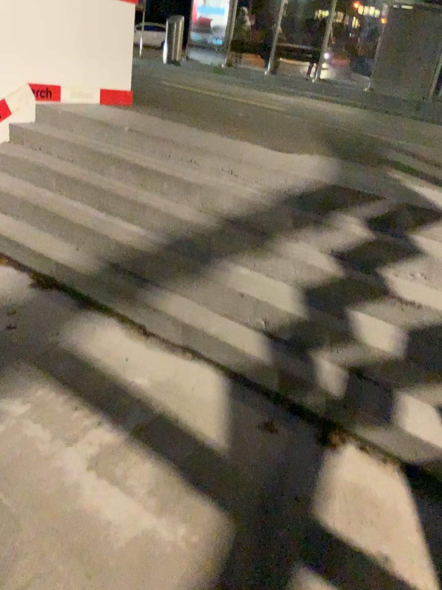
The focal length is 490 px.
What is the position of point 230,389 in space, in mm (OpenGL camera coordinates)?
(49, -490, -2369)

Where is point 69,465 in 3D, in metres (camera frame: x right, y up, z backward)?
(-0.56, -0.66, -1.82)

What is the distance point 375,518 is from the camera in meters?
1.81

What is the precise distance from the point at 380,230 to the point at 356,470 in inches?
55.6

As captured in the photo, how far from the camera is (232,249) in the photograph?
2.95 m

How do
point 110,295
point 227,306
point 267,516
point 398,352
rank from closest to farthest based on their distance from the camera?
1. point 267,516
2. point 398,352
3. point 227,306
4. point 110,295

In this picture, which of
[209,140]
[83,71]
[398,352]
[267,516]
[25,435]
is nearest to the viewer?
[267,516]

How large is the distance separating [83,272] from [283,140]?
8.27 feet

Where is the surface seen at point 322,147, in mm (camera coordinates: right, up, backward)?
(983, 1357, -4695)

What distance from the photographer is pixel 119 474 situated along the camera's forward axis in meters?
1.81

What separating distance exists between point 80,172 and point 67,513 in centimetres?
266

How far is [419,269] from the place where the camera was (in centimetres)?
258

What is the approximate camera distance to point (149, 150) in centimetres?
380

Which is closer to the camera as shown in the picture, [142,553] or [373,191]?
[142,553]

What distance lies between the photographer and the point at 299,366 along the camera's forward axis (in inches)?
91.9

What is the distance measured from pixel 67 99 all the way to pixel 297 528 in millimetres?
4271

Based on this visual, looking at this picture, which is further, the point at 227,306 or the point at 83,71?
the point at 83,71

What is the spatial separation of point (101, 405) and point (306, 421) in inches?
36.2

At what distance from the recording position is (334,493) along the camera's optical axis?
1897 millimetres

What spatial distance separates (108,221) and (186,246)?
64cm

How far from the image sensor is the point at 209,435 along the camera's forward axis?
2.08m

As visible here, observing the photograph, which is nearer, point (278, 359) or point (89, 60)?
point (278, 359)

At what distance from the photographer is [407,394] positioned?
7.18ft
